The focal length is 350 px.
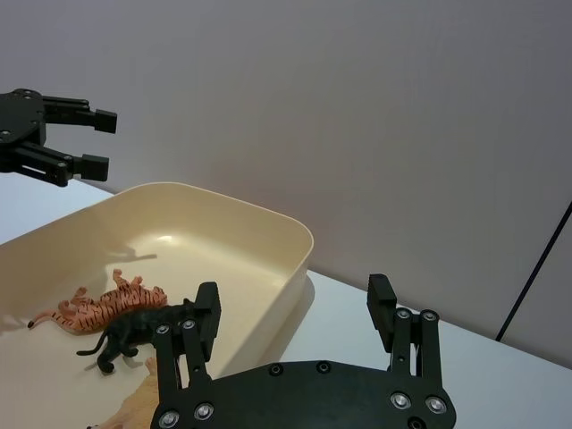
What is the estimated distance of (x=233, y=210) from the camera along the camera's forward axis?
0.437 m

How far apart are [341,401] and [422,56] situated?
12.25 inches

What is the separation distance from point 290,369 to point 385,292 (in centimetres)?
6.7

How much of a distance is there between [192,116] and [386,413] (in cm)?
42.3

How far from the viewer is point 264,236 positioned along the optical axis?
16.97 inches

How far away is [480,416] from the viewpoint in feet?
1.044

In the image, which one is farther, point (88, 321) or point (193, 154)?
point (193, 154)

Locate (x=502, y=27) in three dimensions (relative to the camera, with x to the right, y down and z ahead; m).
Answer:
(0.176, -0.154, 0.285)

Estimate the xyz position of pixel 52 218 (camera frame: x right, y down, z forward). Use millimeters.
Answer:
(-346, 6, 510)

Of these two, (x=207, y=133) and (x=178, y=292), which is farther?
(x=207, y=133)

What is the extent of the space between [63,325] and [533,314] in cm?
48.5

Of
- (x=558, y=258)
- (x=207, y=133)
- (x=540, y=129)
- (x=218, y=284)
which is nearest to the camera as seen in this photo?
(x=540, y=129)

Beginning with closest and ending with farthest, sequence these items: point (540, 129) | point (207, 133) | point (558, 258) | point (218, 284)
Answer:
point (540, 129) < point (558, 258) < point (218, 284) < point (207, 133)

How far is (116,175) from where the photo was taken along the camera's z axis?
1.839ft

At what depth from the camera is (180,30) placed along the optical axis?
1.334 ft

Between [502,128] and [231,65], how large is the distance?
28.6cm

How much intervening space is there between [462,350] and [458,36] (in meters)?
0.313

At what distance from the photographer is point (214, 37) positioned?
393mm

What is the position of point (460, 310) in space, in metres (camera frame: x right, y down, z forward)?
(0.201, 0.112, 0.405)

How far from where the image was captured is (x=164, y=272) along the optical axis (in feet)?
1.403

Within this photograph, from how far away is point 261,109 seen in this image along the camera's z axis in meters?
0.406

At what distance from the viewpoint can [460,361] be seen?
363mm
